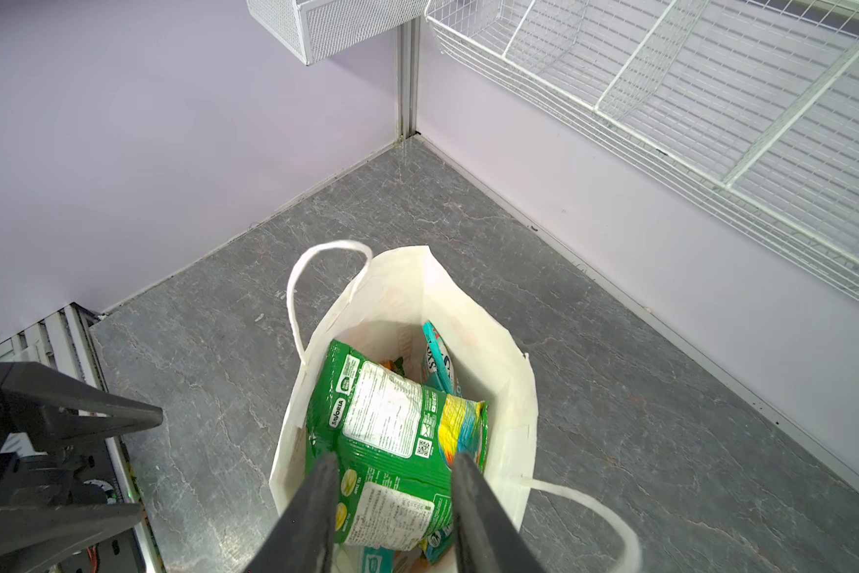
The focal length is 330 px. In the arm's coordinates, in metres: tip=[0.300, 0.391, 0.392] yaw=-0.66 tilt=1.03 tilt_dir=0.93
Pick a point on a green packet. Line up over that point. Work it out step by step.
Green packet: at (393, 428)
Going straight down, the gripper lands at: (396, 495)
Gap right in the image ≈ -0.002 m
Gap up in the image ≈ 0.043 m
Image right, in the arm's axes = (cos(yaw), sin(yaw)) = (cos(-0.66), sin(-0.66)) = (0.790, -0.613)
Image up, in the arm's axes = (-sin(yaw), cos(yaw)) = (0.613, 0.790)
Move = gap right × image right + gap up × image up = -0.002 × (0.790, -0.613) + 0.043 × (0.613, 0.790) = (0.025, 0.035) m
Goal = tip + move = (0.300, 0.391) + (0.025, 0.035) = (0.325, 0.426) m
Length of the move = √(0.025² + 0.035²) = 0.043 m
Lined up to begin with (within 0.02 m)? 0.043 ≥ 0.02, so no
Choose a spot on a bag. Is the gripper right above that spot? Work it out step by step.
Bag: at (403, 291)
Going straight down, the gripper lands at: (396, 495)
Gap right in the image ≈ 0.009 m
Gap up in the image ≈ 0.154 m
Image right, in the arm's axes = (cos(yaw), sin(yaw)) = (cos(-0.66), sin(-0.66)) = (0.790, -0.613)
Image up, in the arm's axes = (-sin(yaw), cos(yaw)) = (0.613, 0.790)
Move = gap right × image right + gap up × image up = 0.009 × (0.790, -0.613) + 0.154 × (0.613, 0.790) = (0.102, 0.116) m
Goal = tip + move = (0.300, 0.391) + (0.102, 0.116) = (0.402, 0.507) m
Length of the move = √(0.102² + 0.116²) = 0.154 m
Lined up (within 0.02 m)? 0.154 ≥ 0.02, so no
